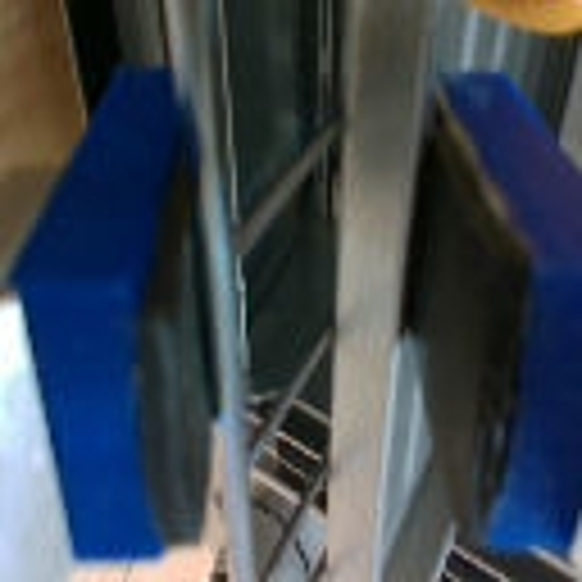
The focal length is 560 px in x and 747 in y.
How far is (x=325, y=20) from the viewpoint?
0.23 meters

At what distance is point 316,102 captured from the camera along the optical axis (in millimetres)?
238

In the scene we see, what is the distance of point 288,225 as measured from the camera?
24.3 cm

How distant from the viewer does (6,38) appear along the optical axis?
136 millimetres

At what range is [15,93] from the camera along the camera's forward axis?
142 millimetres

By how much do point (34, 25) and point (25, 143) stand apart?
0.02 meters

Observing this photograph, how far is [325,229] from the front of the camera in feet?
0.82

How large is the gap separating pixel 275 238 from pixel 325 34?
2.56 inches

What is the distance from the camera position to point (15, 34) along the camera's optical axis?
13.8cm

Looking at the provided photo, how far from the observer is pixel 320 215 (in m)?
0.26

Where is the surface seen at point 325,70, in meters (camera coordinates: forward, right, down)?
(0.233, 0.014, -0.068)

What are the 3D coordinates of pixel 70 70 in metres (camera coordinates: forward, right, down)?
(0.155, -0.060, -0.045)
